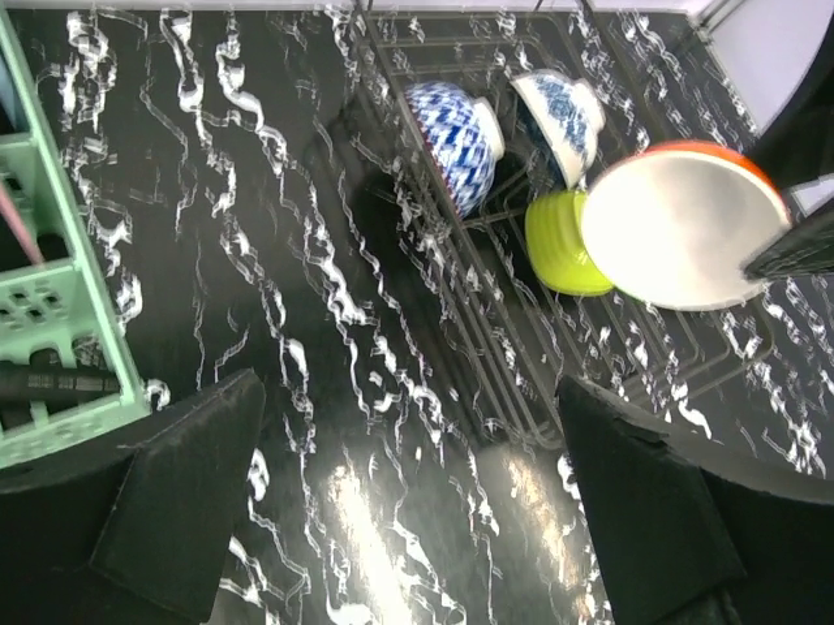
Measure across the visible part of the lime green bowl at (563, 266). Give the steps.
Real span: about 9.8 cm
Opposite edges: (548, 194), (577, 294)
Span in pixels = sqrt((577 - 548)^2 + (294 - 194)^2) = 104 px
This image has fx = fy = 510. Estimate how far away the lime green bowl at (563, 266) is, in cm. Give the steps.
Distance from the camera = focal length * real span / span in pixels = 510 * 9.8 / 104 = 48.1 cm
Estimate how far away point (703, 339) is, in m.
0.57
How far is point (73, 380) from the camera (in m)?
0.32
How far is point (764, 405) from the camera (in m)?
0.57
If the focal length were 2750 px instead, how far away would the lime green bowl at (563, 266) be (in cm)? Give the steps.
Distance from the camera = focal length * real span / span in pixels = 2750 * 9.8 / 104 = 259.1 cm
